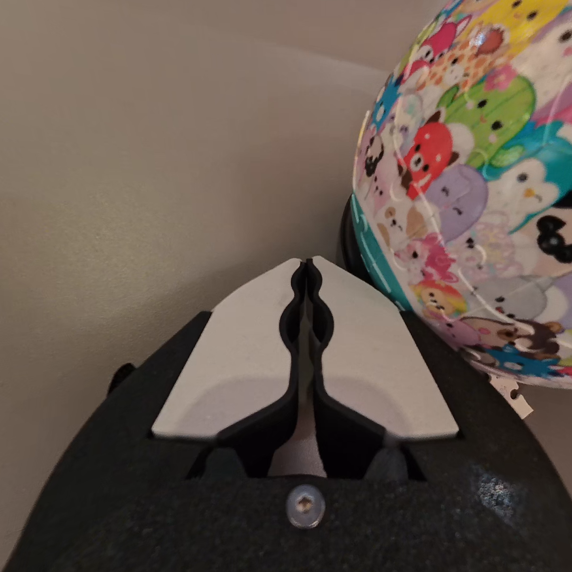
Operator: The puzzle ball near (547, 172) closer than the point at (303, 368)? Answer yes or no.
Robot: Yes
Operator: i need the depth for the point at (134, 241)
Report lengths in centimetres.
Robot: Estimated at 13.6 cm.
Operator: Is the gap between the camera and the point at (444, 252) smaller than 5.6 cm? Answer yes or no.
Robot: No
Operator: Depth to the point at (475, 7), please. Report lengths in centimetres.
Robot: Maybe 6.7 cm.
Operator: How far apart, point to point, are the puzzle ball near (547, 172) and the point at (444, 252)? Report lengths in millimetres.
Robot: Close to 24 mm.
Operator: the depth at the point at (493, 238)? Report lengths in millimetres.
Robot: It's roughly 63 mm from the lens.
